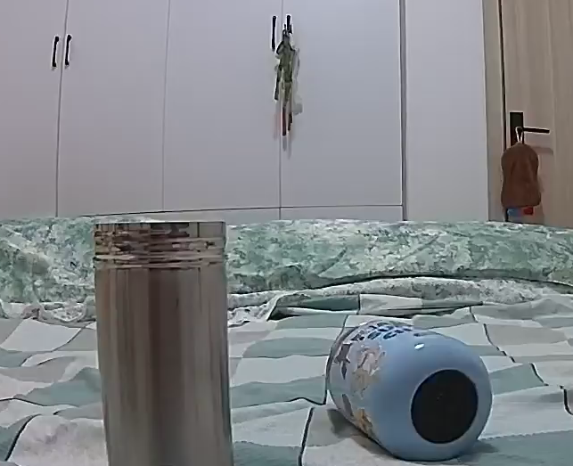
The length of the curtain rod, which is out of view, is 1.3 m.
- Compare the depth of pixel (268, 457) and pixel (572, 266). Which is farther?
- Pixel (572, 266).
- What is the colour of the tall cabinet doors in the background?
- The cabinet doors are white.
- Which has the larger depth value, the round blue cup at pixel (408, 387) or pixel (272, 39)?
- Pixel (272, 39).
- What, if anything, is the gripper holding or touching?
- No gripper is visible in the photo, and nothing is seen being held.
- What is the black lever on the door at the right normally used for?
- Opening the door
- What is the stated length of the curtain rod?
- 1.3 m
- Camera-to-tall steel cylinder cup at pixel (165, 369) range? Use centimeters.
- 28.6 cm.
